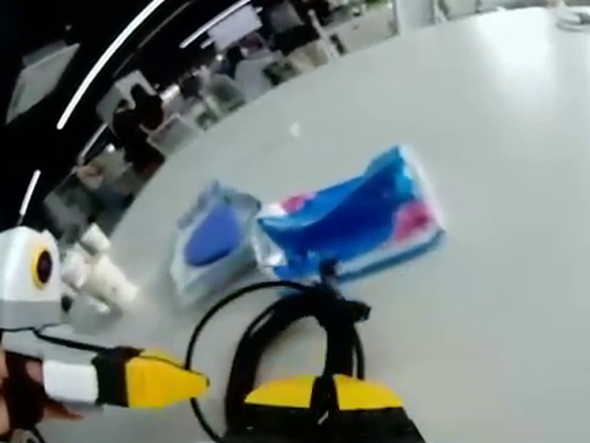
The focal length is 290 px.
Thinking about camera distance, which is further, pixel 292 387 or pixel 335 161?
pixel 335 161

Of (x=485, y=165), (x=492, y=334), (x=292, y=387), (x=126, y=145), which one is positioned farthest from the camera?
(x=126, y=145)

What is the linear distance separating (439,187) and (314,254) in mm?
113

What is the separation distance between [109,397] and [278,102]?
29.55 inches

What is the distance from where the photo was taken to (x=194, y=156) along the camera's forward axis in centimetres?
84.2

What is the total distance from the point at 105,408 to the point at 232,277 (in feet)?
0.793

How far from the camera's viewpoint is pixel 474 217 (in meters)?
0.168

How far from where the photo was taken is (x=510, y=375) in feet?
0.302

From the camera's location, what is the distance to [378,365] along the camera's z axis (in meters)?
0.136

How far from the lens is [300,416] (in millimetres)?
70

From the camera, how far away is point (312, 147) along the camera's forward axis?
385 mm

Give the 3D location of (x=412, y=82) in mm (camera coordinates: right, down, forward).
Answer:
(179, -227, 395)

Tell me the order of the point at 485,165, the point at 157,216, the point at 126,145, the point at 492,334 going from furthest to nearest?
the point at 126,145, the point at 157,216, the point at 485,165, the point at 492,334

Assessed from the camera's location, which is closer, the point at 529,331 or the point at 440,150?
the point at 529,331

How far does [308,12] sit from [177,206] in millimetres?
2433

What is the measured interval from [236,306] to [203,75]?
11.933 feet

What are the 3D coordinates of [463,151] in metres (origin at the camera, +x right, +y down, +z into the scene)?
(0.147, -0.065, 0.218)

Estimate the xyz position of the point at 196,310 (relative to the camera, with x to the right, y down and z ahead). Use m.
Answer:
(-0.098, 0.085, 0.264)

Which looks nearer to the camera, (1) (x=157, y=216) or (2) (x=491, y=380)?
(2) (x=491, y=380)

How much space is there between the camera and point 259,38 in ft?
9.188

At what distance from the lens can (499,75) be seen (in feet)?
0.938

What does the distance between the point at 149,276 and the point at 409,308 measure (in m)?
0.381

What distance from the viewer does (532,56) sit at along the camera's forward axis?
11.26 inches
